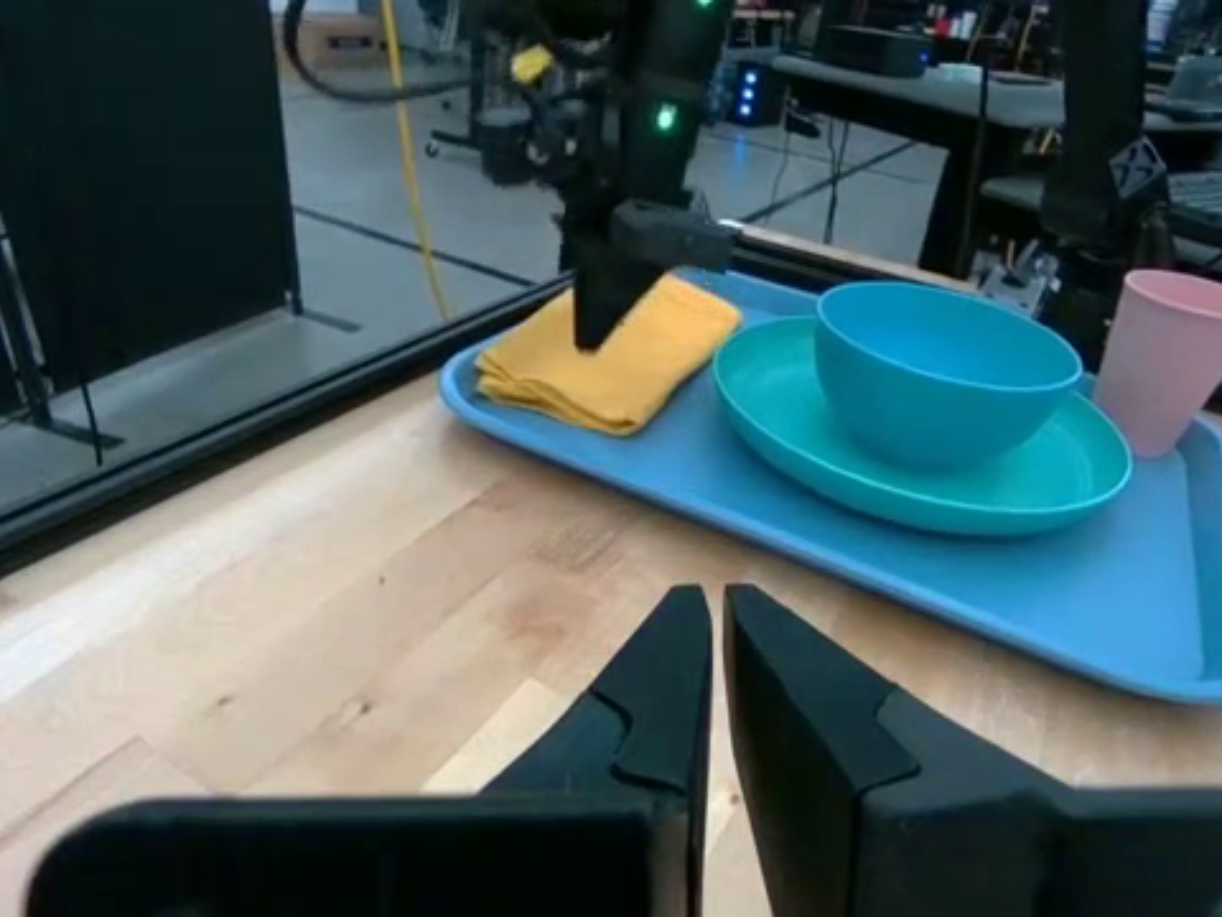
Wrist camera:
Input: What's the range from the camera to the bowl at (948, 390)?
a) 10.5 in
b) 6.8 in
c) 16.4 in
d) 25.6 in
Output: c
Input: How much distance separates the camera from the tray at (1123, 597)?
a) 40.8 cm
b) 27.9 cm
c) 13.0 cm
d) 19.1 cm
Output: a
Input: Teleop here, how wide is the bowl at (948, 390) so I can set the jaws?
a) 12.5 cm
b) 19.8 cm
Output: a
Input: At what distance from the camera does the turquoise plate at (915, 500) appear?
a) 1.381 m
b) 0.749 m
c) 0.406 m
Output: c
